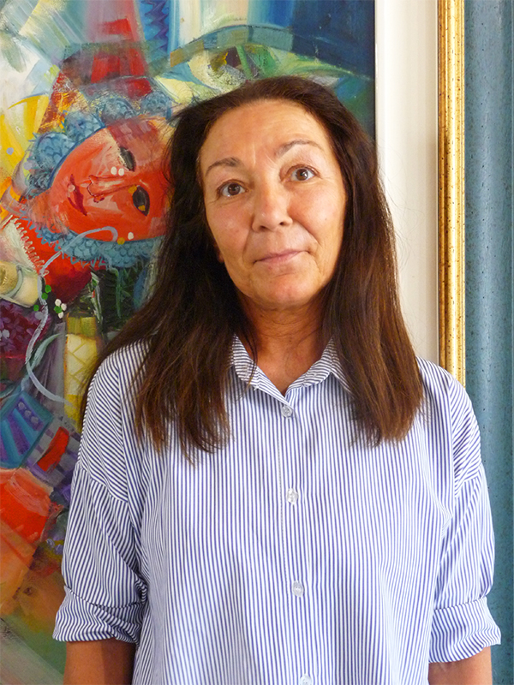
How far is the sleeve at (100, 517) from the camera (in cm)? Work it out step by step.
Endpoints: (116, 356), (84, 642)
Actual size ≈ 28.6 cm
Apparent size = √((116 - 84)² + (642 - 356)²) = 288 px
Focal length ≈ 1150 px
Depth = focal length · actual size / apparent size = 1150 · 28.6 / 288 = 114.2 cm
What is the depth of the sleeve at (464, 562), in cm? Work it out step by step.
Endpoints: (466, 479), (466, 659)
Actual size ≈ 17.9 cm
Apparent size = 659 - 479 = 180 px
Depth = focal length · actual size / apparent size = 1150 · 17.9 / 180 = 114.4 cm
